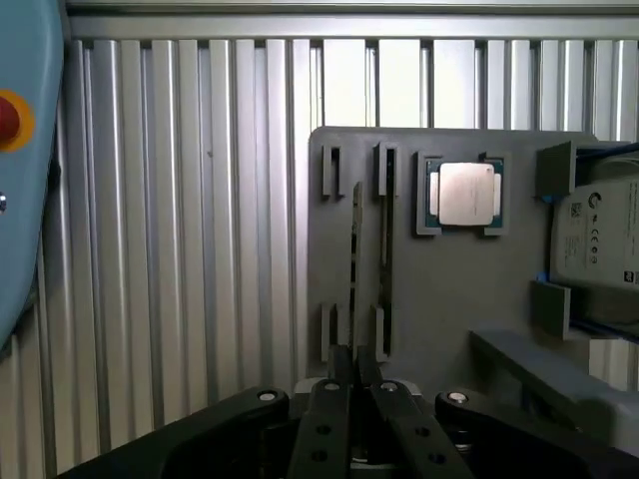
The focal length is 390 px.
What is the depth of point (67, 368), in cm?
27.8
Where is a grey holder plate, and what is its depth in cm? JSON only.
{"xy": [439, 298], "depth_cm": 27.6}
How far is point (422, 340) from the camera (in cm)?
27.7
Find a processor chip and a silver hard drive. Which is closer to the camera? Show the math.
Processor chip: at (466, 193), depth ≈ 26.0 cm
Silver hard drive: at (599, 235), depth ≈ 22.8 cm
Compare the depths: 22.8 < 26.0
Answer: silver hard drive
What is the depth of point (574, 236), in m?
0.248
